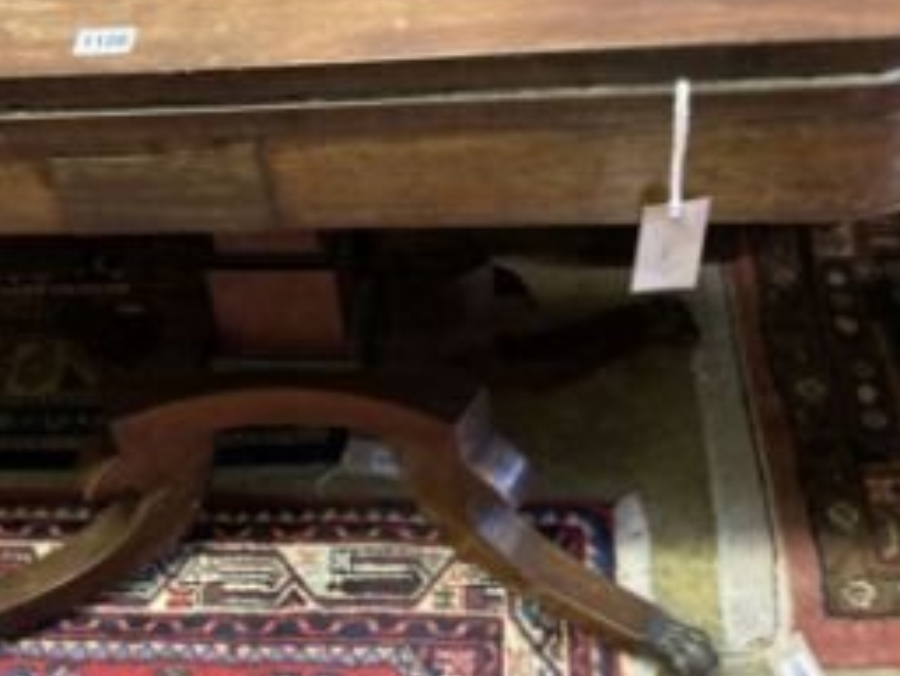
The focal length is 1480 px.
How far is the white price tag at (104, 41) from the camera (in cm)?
85.3
